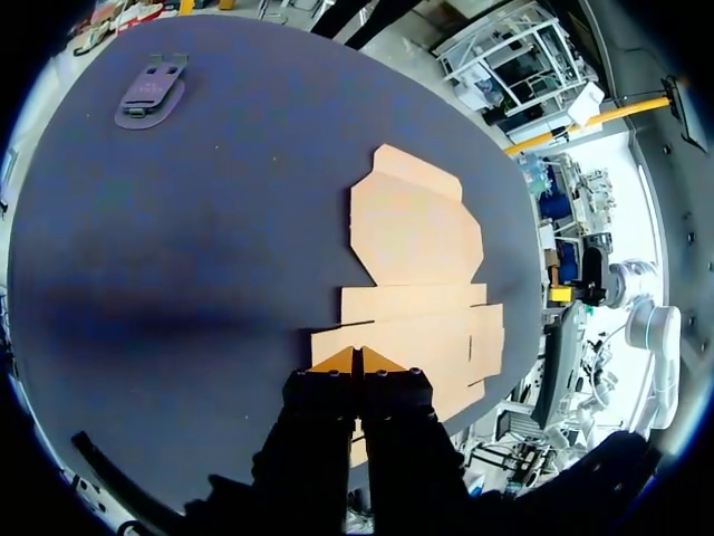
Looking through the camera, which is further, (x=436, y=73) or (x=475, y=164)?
(x=436, y=73)

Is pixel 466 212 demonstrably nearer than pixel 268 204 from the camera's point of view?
No

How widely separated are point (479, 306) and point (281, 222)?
1.085 feet

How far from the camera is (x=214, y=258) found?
0.170 metres

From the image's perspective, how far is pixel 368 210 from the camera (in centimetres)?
25.5

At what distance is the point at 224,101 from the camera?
0.591 ft

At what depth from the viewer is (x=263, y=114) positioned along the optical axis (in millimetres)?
204

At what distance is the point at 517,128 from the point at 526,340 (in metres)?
3.854

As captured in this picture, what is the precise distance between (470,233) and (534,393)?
3.596 metres

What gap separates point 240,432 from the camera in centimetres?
15.4

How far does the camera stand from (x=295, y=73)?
0.751ft

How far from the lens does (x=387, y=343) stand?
0.249 m

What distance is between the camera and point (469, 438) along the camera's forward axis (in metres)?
1.415

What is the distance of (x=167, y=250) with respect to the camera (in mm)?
148

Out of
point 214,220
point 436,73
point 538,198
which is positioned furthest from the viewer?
point 538,198

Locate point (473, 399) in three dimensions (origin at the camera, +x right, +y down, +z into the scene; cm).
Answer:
(20.1, 24.1, 32.6)

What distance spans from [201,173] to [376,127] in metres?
0.229

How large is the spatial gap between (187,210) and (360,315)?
0.193 meters

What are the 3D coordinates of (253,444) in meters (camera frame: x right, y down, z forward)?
(-0.100, 0.175, 0.157)

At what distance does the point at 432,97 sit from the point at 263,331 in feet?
1.675

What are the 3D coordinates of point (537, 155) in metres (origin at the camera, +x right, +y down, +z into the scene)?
(2.783, -1.657, 2.618)

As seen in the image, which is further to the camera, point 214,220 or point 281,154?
point 281,154

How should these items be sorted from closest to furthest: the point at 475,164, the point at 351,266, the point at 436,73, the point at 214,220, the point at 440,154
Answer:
the point at 214,220 < the point at 351,266 < the point at 440,154 < the point at 475,164 < the point at 436,73
